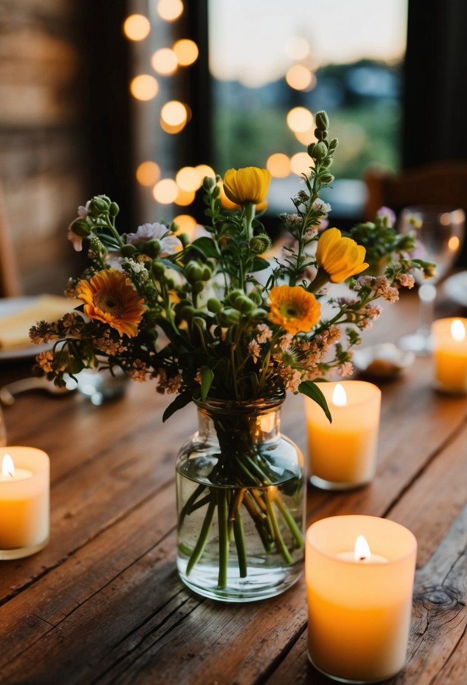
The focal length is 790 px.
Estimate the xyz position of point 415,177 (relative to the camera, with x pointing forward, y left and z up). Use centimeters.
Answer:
(207, -48, 43)

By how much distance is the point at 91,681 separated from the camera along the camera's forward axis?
0.65 meters

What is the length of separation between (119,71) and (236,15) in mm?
494

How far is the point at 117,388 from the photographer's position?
1270 mm

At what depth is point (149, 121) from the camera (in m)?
3.04

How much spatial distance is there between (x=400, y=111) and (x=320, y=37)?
41 centimetres

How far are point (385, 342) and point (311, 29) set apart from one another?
69.8 inches

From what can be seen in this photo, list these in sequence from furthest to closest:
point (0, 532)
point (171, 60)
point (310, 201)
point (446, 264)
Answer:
point (171, 60), point (446, 264), point (0, 532), point (310, 201)

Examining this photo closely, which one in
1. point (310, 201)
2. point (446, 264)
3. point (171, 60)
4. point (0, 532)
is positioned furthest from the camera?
point (171, 60)

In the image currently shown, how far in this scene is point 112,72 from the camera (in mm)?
2947

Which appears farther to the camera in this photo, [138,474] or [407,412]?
[407,412]

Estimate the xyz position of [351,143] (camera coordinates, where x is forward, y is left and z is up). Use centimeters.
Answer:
(294, -44, 75)

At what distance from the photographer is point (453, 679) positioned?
2.15 ft

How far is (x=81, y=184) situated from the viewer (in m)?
3.01

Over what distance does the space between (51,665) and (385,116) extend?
2503 millimetres

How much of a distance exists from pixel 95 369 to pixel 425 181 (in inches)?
46.1

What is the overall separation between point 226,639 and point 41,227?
92.0 inches

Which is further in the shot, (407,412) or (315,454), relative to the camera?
(407,412)

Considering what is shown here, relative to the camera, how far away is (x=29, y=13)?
261cm

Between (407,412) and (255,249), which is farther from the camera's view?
(407,412)

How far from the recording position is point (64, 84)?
2839 millimetres

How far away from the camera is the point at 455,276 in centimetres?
183

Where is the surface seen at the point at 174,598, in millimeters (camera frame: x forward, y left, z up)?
(772, 57, -251)
